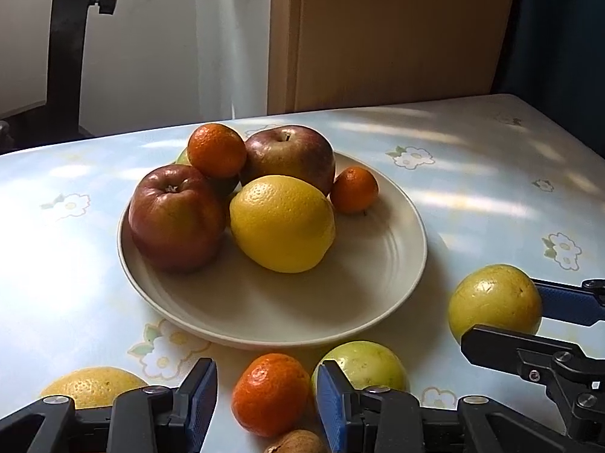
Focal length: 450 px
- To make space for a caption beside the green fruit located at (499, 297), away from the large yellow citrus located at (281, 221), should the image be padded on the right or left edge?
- Right.
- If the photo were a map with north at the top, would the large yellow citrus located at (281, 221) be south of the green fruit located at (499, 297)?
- No.
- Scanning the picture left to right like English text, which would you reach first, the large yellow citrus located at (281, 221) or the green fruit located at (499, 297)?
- The large yellow citrus.
